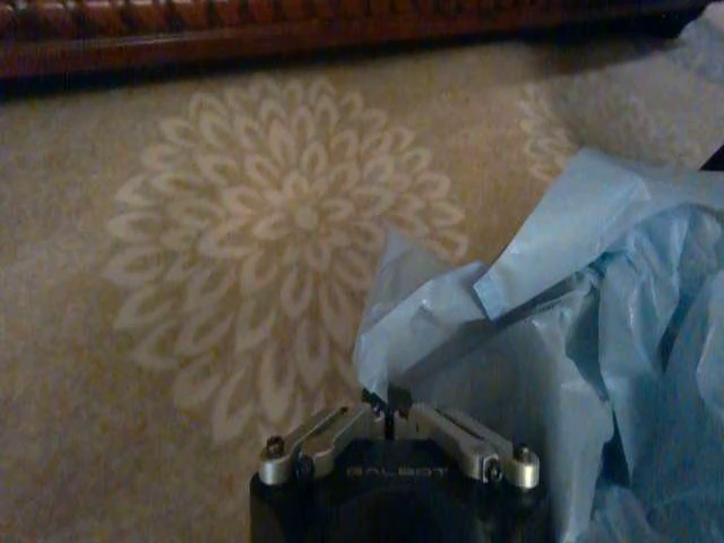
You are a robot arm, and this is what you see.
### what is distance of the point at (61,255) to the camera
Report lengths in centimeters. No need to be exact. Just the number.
39

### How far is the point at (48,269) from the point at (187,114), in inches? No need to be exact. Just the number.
9

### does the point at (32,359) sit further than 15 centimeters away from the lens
yes

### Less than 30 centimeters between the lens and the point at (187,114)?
no

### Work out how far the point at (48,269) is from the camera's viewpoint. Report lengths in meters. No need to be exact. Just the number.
0.38

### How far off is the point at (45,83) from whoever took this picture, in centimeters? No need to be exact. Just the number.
48

